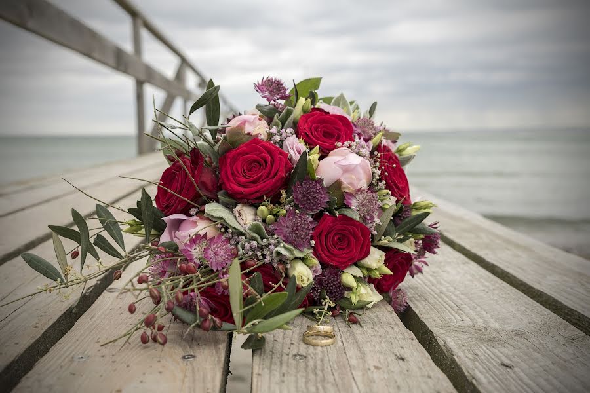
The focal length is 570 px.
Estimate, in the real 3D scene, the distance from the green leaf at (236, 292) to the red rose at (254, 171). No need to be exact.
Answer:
11 cm
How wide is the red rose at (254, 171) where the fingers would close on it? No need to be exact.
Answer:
6 cm
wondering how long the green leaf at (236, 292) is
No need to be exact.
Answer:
5 cm
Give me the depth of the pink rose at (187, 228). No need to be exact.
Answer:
46 cm
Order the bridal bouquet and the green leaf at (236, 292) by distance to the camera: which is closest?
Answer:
the green leaf
